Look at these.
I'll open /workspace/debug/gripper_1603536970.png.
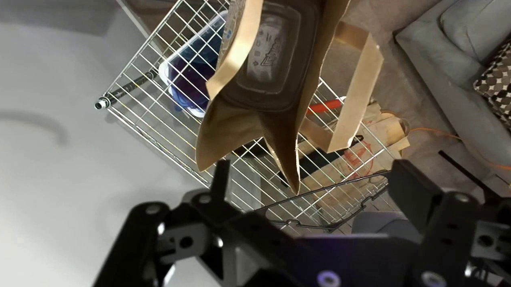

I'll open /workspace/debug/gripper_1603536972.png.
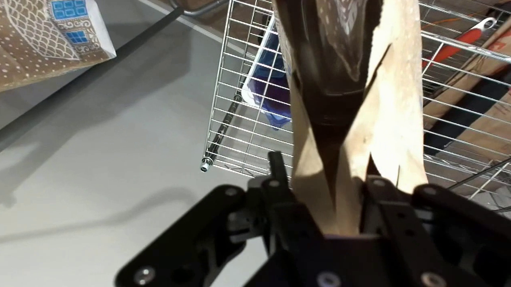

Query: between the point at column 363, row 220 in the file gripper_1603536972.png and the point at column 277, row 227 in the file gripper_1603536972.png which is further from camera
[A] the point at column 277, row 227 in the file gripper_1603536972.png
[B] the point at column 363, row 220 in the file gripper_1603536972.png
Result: B
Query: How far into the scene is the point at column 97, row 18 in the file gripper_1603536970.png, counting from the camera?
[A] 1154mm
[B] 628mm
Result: A
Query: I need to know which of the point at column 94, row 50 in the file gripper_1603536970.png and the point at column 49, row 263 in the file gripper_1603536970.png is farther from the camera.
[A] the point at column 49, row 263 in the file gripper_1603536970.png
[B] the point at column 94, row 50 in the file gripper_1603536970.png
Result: B
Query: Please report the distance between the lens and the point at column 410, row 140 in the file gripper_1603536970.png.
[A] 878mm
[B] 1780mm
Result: B
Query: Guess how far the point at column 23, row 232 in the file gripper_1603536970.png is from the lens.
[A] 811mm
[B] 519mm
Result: B
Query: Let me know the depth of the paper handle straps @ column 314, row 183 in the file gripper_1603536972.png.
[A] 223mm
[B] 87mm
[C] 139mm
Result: C
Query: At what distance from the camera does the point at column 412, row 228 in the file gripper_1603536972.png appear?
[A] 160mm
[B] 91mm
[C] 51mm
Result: B
